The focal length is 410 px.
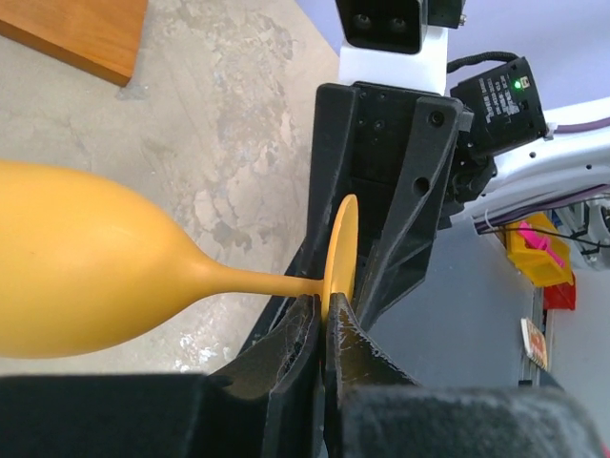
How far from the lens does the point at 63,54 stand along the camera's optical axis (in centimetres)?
38.7

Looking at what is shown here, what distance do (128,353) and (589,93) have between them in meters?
0.71

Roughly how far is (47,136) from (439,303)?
56.1 centimetres

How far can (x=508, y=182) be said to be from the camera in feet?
1.27

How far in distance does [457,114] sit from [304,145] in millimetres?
391

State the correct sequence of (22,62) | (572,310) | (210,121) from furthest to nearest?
(572,310) > (210,121) > (22,62)

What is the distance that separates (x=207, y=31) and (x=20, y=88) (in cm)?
22.9

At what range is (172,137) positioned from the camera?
0.45 metres

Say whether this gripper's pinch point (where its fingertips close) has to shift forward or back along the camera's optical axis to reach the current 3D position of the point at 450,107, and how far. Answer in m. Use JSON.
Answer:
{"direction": "forward", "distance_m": 0.042}

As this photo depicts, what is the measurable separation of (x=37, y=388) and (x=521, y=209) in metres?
0.77

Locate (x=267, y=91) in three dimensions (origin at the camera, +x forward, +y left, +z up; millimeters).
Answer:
(556, 49, 184)

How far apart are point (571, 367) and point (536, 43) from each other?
2.57 metres

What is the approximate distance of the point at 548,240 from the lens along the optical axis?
83.9 cm

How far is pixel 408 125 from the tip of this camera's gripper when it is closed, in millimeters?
112

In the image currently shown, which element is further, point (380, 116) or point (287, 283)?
point (380, 116)

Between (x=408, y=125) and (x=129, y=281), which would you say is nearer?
(x=129, y=281)

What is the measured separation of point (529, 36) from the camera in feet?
1.88

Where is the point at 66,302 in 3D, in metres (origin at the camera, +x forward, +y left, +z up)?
(0.138, 0.076, -0.024)

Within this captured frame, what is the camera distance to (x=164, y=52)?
0.47 metres

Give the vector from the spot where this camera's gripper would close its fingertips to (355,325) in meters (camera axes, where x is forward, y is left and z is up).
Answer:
(-0.041, -0.006, 0.001)

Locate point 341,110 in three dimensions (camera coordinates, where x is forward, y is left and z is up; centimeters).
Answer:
(20.8, -1.9, 6.0)

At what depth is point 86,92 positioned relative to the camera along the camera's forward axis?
402 millimetres

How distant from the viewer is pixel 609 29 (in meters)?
0.52

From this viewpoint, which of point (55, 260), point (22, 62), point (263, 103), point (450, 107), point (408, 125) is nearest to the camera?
point (55, 260)

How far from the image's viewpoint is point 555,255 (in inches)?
32.99

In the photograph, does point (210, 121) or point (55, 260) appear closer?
point (55, 260)

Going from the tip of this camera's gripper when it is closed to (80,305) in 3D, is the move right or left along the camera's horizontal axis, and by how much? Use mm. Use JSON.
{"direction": "left", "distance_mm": 80}
